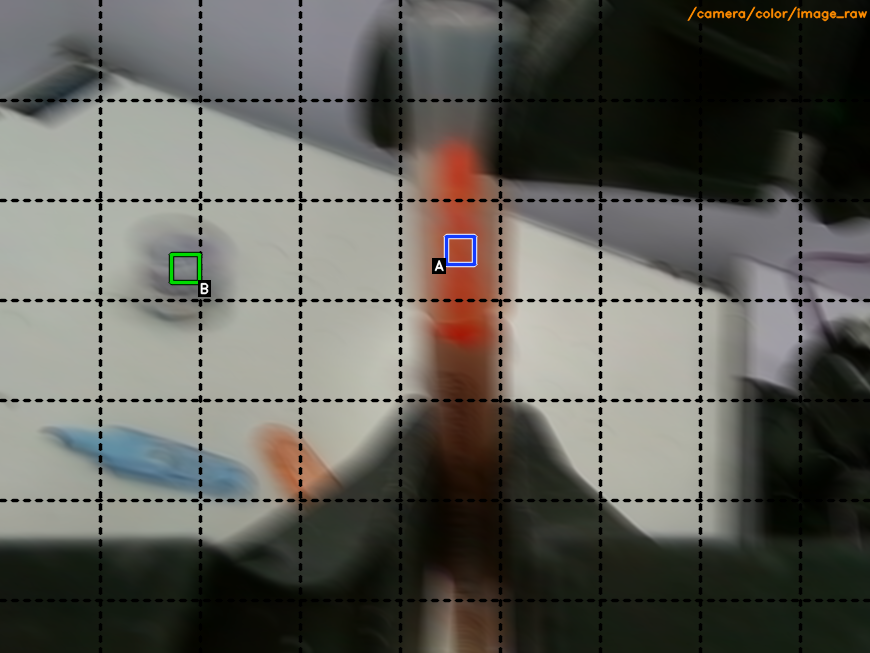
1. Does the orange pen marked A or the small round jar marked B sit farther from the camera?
small round jar
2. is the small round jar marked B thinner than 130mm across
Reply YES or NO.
YES
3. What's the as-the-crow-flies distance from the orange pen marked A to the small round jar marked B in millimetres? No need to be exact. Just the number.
473
